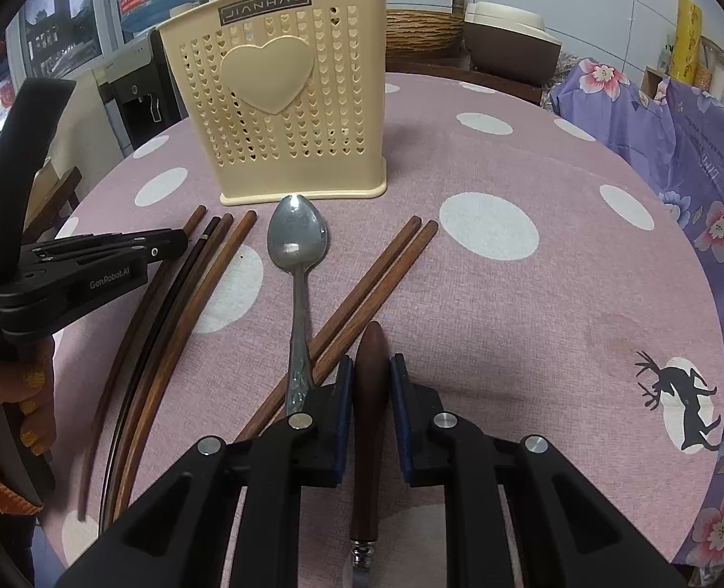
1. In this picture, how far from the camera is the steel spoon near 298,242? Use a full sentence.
Along the camera's viewing axis, the steel spoon near 298,242 is 16.6 cm out.
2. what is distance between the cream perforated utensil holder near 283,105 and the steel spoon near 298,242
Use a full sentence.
The direct distance between the cream perforated utensil holder near 283,105 and the steel spoon near 298,242 works out to 8.5 cm.
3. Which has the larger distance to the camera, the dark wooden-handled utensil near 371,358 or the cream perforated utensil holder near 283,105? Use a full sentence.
Checking the dark wooden-handled utensil near 371,358 against the cream perforated utensil holder near 283,105, the farther from the camera turns out to be the cream perforated utensil holder.
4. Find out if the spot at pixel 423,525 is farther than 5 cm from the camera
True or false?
True
